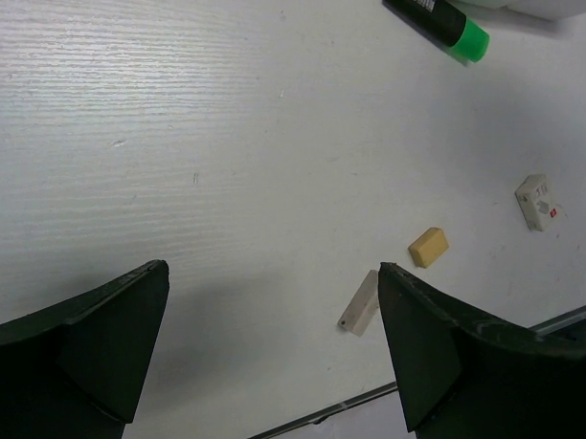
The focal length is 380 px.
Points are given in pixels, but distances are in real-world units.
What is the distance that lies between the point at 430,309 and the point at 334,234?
200mm

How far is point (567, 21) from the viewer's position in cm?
39.3

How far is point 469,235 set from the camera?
14.56 inches

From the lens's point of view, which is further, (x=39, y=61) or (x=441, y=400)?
(x=39, y=61)

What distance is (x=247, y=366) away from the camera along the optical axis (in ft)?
0.901

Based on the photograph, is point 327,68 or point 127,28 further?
point 327,68

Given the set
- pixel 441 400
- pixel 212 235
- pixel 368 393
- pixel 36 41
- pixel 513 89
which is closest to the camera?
pixel 441 400

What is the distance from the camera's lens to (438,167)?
1.104 ft

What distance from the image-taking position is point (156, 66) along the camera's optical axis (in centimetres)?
22.0

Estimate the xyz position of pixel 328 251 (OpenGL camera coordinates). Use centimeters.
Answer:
(2.8, -2.5, -29.4)

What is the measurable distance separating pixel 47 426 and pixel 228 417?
225mm

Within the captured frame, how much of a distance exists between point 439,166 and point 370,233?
93 millimetres

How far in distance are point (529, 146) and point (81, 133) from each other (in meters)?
0.409

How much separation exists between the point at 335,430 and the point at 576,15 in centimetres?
47.9

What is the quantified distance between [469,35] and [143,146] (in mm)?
272

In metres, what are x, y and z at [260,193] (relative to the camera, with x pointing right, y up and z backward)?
(-0.022, 0.018, -0.261)

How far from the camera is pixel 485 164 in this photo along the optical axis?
366 mm

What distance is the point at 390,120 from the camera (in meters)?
0.305

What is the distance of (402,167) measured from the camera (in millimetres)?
318

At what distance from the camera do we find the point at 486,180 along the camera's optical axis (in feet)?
1.212

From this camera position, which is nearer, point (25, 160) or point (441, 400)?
point (441, 400)

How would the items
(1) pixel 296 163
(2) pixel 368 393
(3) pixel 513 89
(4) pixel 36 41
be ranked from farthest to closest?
(3) pixel 513 89 → (2) pixel 368 393 → (1) pixel 296 163 → (4) pixel 36 41

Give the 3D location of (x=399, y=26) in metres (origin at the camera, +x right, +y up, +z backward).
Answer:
(0.083, 0.151, -0.297)
